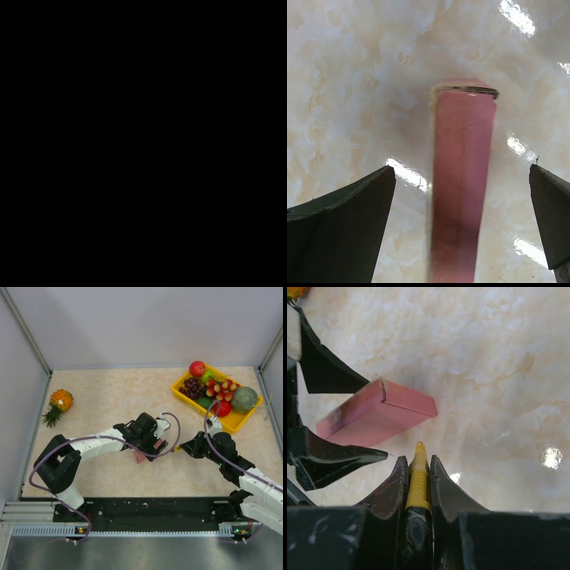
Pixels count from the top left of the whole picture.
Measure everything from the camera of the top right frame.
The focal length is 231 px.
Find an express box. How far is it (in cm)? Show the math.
Location: (462, 177)
Opposite edges: (432, 182), (485, 187)
Apparent span = sqrt((485 - 432)^2 + (187 - 182)^2) = 53 px
True span: about 2.4 cm
Depth = focal length * true span / apparent span = 231 * 2.4 / 53 = 10.5 cm
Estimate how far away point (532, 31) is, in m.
0.162
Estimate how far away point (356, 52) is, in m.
0.163
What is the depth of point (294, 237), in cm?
6.0
